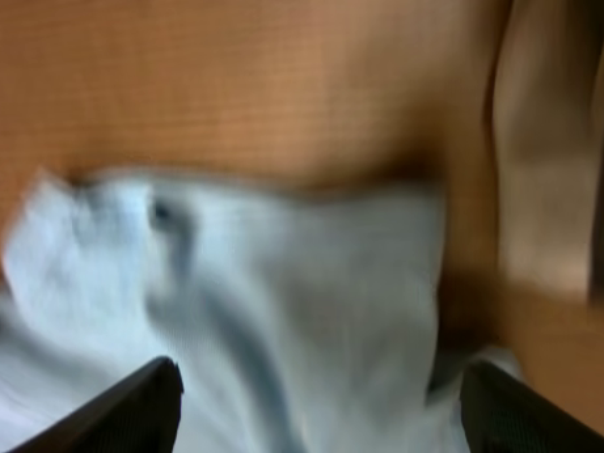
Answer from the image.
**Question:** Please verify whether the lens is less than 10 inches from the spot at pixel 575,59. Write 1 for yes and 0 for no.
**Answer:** 1

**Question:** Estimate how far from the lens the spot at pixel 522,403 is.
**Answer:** Around 2.7 inches.

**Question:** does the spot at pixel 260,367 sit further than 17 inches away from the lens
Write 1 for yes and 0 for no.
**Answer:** 0

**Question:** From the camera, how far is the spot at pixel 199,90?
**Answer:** Around 6.3 inches.

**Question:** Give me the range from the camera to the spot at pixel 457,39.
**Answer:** Around 5.4 inches.

